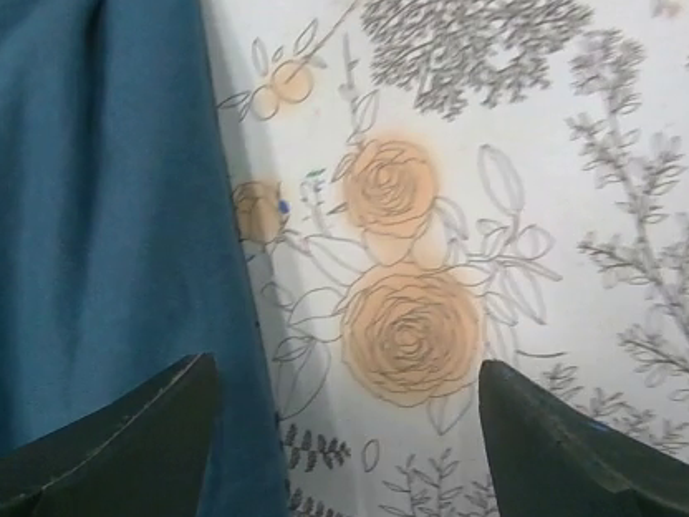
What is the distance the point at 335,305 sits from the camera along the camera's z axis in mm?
186

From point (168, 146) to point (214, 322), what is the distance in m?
0.048

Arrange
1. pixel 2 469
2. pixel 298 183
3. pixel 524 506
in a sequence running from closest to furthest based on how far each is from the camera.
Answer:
pixel 2 469 → pixel 524 506 → pixel 298 183

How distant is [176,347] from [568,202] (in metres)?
0.109

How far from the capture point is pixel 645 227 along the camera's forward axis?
16.7 centimetres

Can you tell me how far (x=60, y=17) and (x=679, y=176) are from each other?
6.59 inches

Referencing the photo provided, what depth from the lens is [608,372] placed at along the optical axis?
0.168 meters

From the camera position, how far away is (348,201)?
0.186 meters

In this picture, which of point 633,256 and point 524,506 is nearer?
point 524,506

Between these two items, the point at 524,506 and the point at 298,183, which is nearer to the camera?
the point at 524,506

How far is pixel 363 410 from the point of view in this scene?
18.2cm

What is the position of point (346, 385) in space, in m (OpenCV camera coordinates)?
(0.001, 0.036, 0.184)

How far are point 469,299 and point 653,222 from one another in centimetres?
5.1

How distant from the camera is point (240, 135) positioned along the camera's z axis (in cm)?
19.4

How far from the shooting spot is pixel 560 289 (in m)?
0.172

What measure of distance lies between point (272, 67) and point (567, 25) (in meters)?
0.083

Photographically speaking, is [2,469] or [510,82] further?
[510,82]

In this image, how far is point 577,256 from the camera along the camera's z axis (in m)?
0.171

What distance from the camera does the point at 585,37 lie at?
0.173 m

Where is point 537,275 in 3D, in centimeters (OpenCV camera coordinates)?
(5.2, 0.5, 17.3)

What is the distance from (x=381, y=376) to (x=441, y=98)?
7.9 centimetres

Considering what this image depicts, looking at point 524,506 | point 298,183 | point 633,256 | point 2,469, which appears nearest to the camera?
point 2,469

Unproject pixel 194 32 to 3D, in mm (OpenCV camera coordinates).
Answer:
(-43, -64, 189)
